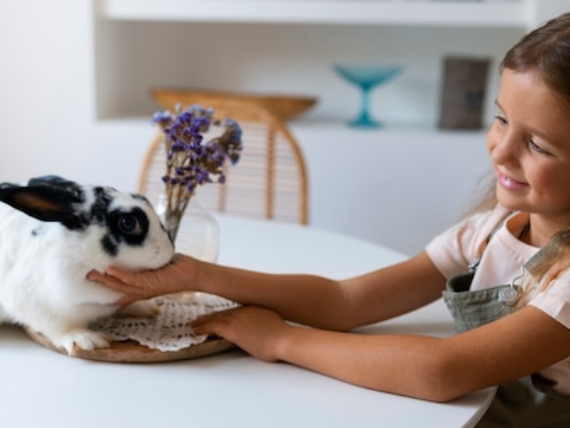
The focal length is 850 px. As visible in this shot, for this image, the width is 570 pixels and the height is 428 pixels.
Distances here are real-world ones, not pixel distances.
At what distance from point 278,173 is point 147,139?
45 centimetres

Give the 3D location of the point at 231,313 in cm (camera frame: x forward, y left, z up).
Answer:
(106, 7, -12)

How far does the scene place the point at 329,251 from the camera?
1452mm

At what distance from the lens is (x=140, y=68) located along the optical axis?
3.05 metres

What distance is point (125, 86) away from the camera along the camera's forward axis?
3.00 m

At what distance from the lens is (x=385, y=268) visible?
122 cm

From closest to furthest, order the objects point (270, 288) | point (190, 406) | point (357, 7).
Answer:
point (190, 406)
point (270, 288)
point (357, 7)

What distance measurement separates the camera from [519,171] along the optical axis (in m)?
1.01

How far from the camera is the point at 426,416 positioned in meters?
0.87

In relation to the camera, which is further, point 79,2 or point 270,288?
point 79,2

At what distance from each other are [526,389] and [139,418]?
0.47 m

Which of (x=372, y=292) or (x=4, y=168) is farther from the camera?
(x=4, y=168)

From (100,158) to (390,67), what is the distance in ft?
3.21

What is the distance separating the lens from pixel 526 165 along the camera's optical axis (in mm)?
994

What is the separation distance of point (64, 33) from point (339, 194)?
3.30ft

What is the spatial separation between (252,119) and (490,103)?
1.07 meters

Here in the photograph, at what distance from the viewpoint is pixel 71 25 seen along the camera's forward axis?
8.82 ft

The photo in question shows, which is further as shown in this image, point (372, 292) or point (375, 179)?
point (375, 179)

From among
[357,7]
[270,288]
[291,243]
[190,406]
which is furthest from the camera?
[357,7]

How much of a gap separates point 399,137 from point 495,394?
168 centimetres

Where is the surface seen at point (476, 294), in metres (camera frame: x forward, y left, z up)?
(1.06, -0.24, -0.10)

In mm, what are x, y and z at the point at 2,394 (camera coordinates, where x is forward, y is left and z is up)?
(897, 301, -191)

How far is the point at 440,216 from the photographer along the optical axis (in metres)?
2.64
